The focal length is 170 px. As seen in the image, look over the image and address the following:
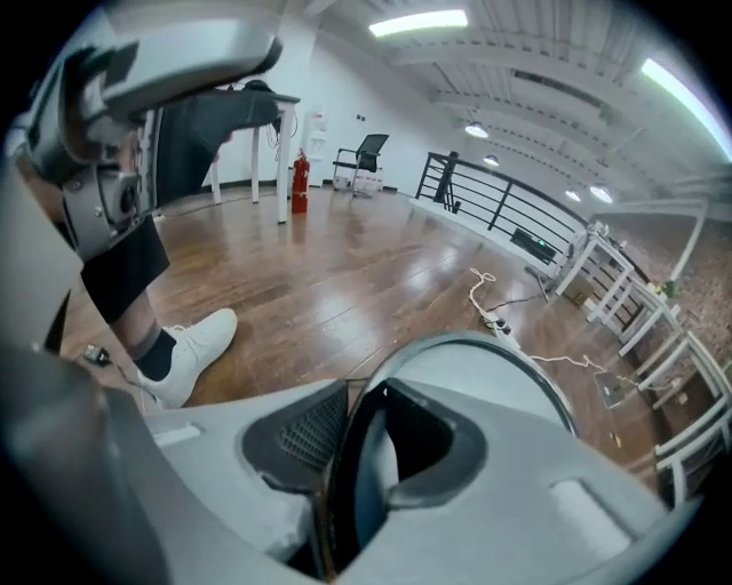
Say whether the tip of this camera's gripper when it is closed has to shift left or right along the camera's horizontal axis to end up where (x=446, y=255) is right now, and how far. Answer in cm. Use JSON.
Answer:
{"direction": "right", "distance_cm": 56.1}

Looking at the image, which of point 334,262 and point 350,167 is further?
point 350,167

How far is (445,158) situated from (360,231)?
247.9 cm

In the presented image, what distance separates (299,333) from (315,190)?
7.943 feet

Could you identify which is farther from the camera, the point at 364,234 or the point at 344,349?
the point at 364,234

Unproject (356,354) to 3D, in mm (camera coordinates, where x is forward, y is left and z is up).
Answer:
(436, 33, -160)

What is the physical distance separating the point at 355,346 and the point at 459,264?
95.9cm

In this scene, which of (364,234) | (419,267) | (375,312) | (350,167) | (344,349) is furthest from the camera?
(350,167)

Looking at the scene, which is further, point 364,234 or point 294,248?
point 364,234

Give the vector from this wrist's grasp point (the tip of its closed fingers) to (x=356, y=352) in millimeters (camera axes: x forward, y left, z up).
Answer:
(334, 26, -103)

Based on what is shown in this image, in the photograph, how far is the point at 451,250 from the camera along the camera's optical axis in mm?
1262

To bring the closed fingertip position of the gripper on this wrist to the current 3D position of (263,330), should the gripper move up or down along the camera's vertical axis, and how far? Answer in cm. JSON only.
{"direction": "down", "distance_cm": 5.0}

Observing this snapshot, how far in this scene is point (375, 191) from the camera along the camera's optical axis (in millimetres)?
3216

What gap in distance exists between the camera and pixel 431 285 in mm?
789

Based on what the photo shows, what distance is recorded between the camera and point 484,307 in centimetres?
73.9

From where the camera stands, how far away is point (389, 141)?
9.888 ft

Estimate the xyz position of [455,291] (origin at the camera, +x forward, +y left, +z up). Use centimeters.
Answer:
(78.9, -42.3, 0.8)

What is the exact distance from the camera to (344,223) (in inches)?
48.03

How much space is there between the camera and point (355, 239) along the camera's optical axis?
1.02 m

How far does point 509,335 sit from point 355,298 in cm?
62.1

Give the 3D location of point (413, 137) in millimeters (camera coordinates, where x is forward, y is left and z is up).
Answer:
(3299, -1089, 3829)

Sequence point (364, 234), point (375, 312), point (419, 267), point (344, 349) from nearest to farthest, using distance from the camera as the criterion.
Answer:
point (344, 349), point (375, 312), point (419, 267), point (364, 234)

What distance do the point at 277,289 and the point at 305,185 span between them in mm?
1010

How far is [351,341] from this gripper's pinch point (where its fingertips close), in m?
0.37

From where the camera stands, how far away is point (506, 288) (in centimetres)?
98.3

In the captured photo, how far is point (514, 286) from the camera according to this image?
1.06 metres

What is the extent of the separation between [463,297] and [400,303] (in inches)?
14.20
